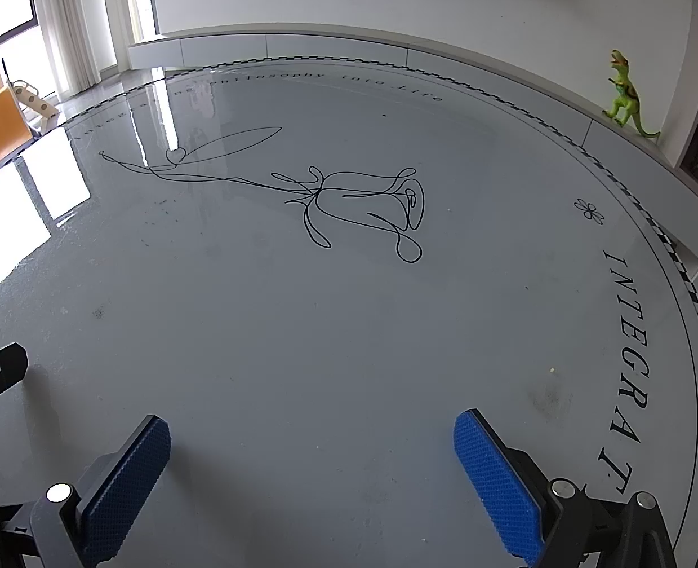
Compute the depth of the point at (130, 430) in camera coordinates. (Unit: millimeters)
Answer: Looks like 96 mm.
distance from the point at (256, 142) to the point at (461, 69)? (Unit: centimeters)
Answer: Close to 101.1 cm.
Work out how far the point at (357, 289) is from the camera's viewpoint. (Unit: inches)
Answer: 5.8 in or so.
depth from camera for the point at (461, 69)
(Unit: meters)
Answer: I'd estimate 0.927 m.
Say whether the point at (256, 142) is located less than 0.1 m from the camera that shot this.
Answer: No.
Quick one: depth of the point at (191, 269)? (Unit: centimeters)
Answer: Close to 14.9 cm.
